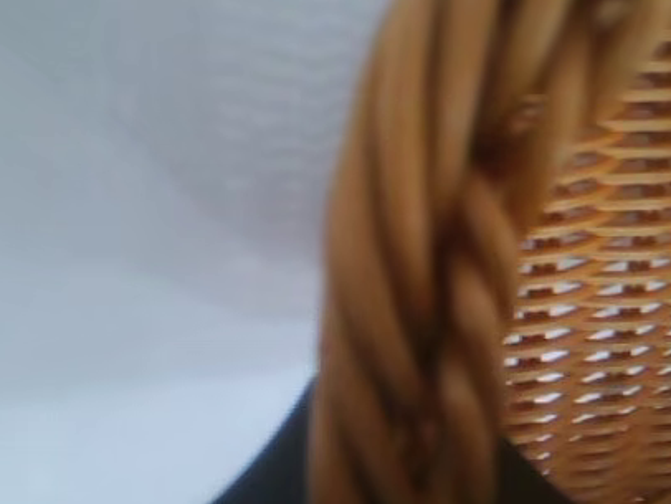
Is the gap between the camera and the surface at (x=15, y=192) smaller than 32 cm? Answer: Yes.
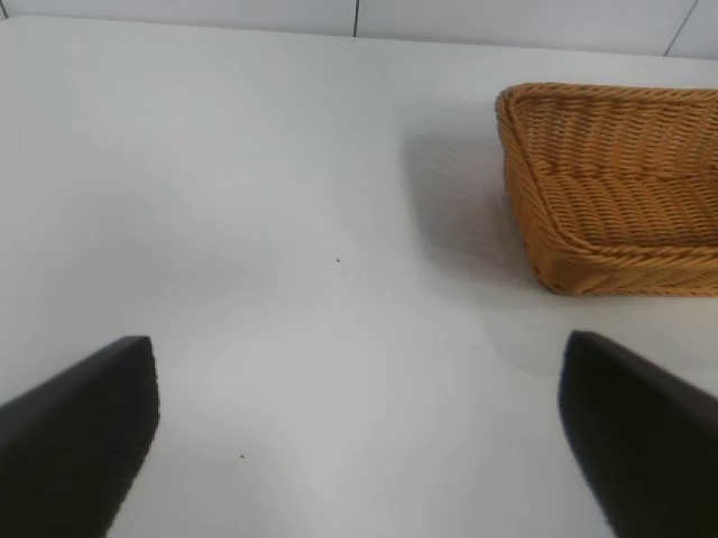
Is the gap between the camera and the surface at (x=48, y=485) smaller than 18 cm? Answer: Yes.
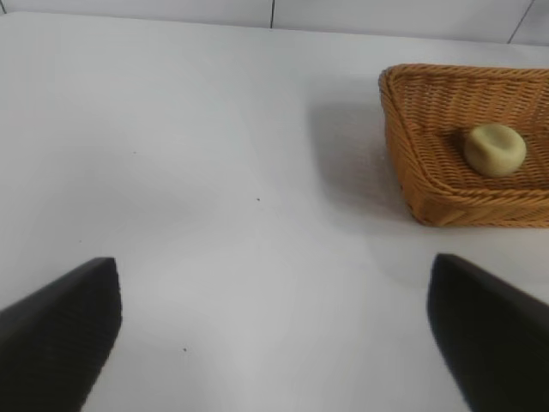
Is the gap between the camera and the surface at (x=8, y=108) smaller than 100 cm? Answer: Yes.
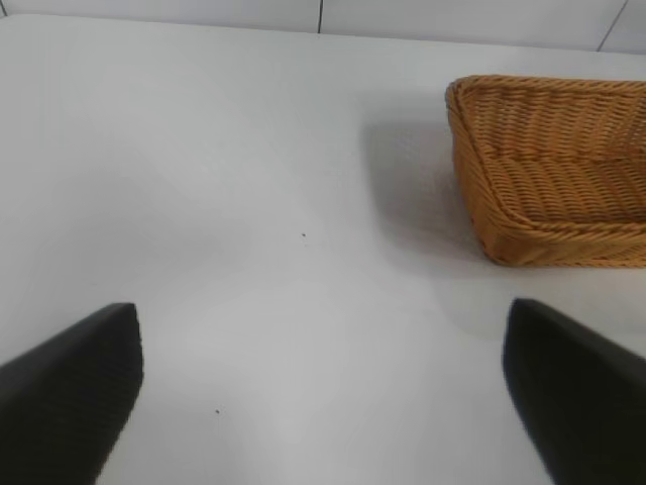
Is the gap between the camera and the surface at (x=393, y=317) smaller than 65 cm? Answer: Yes.
